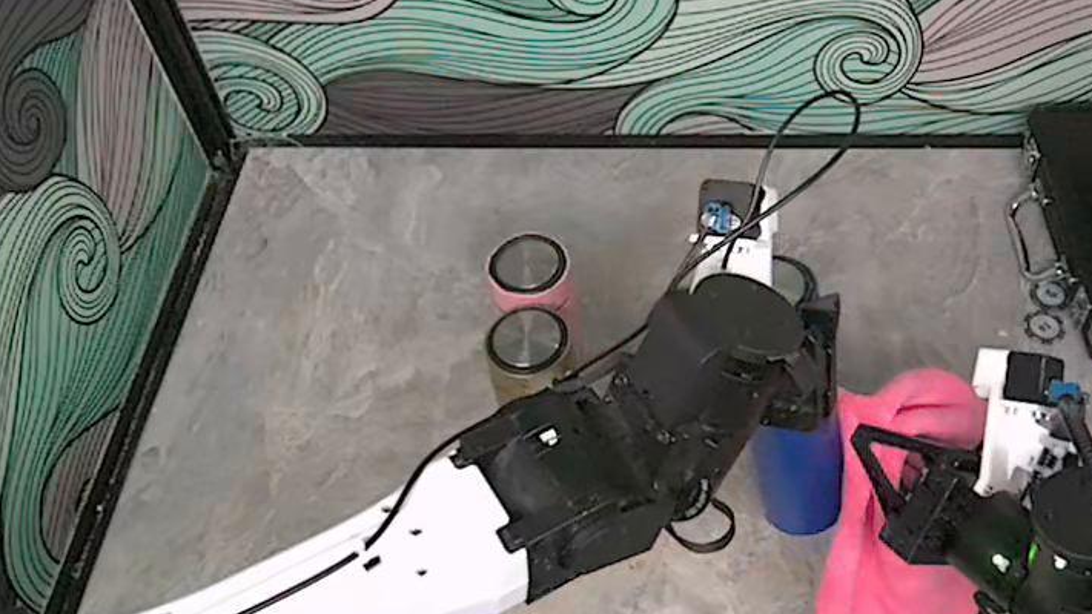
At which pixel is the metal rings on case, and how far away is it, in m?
(1040, 244), 1.148 m
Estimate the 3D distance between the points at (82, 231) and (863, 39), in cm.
78.6
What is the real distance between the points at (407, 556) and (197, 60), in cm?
87.4
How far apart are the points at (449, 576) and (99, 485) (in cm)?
71.8
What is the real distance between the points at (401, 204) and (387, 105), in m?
0.127
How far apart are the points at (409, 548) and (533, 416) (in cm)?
8.3
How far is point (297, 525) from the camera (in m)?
0.946
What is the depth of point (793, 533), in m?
0.815
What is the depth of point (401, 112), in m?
1.262
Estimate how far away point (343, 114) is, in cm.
126.3
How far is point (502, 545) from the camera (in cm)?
47.7
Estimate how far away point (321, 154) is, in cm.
122.3
